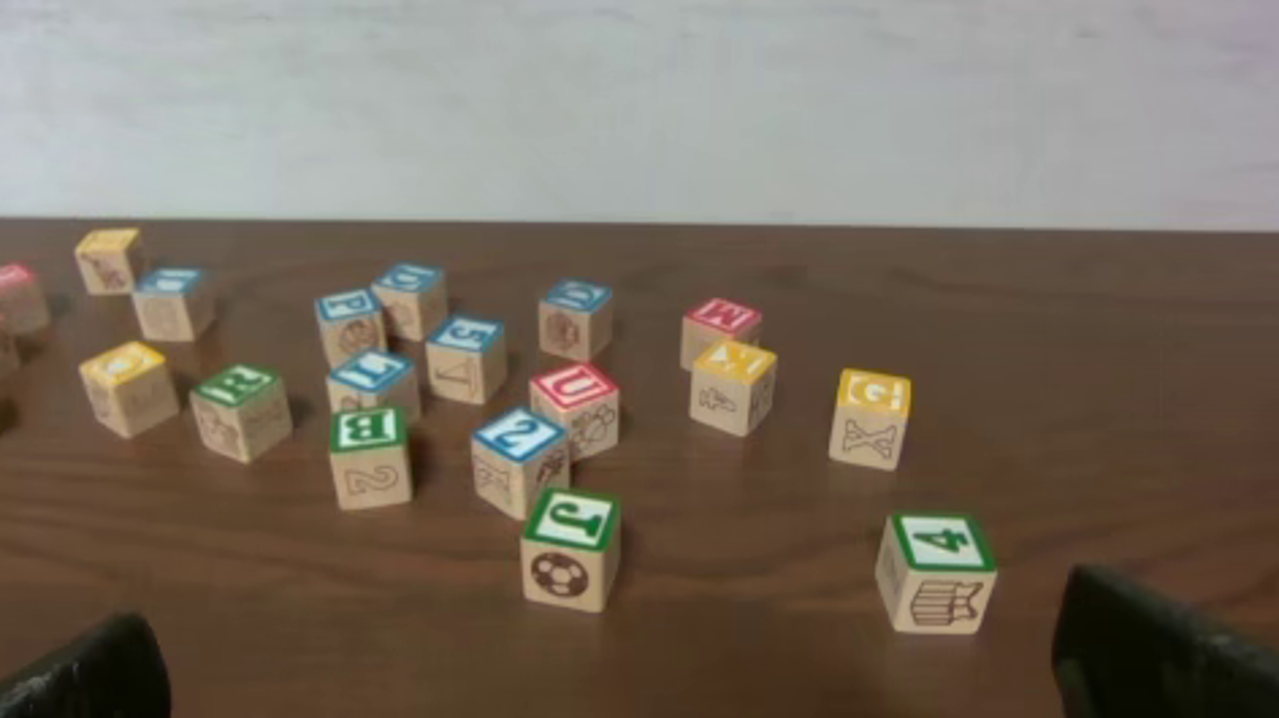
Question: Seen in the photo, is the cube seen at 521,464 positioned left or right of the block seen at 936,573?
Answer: Left

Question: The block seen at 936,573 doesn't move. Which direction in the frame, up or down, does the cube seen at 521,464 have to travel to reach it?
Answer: Down

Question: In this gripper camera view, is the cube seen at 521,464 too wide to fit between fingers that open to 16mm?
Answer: Yep

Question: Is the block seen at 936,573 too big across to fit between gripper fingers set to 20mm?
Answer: Yep

